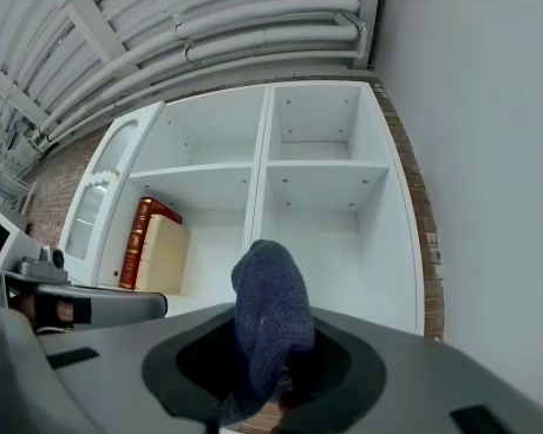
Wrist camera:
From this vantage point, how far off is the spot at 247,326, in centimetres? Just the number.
8
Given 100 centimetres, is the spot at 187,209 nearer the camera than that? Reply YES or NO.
YES.
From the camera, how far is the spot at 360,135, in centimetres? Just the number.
48
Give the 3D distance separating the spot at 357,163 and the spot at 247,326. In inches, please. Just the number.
14
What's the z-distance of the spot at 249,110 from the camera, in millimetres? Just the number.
561
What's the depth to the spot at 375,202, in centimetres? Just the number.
40
